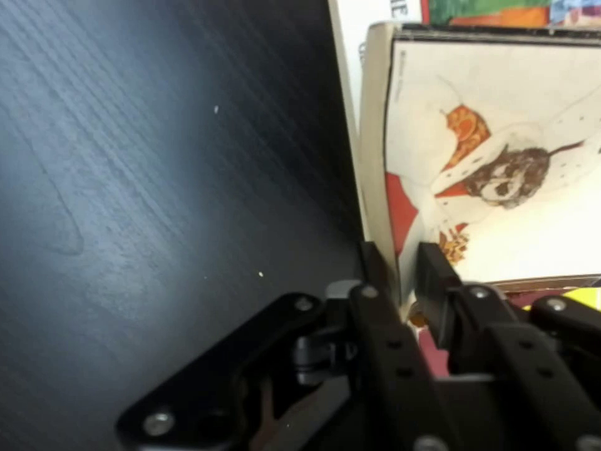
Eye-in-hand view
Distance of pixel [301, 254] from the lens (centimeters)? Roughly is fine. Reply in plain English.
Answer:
Pixel [301, 254] sits 20 centimeters from the camera.
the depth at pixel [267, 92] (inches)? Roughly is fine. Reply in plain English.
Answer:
The camera is separated from pixel [267, 92] by 7 inches.
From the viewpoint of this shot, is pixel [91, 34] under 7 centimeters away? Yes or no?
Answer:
No.
